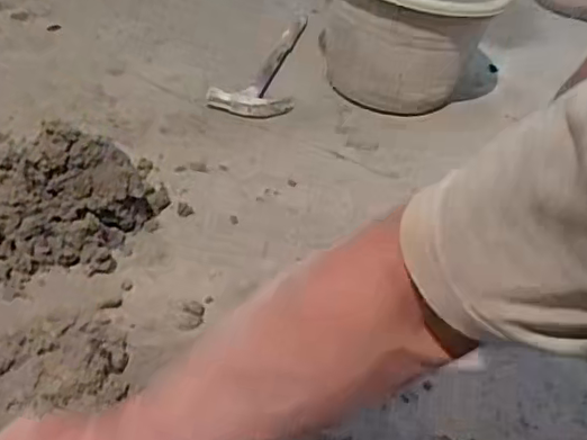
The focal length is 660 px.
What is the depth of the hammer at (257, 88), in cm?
106.8
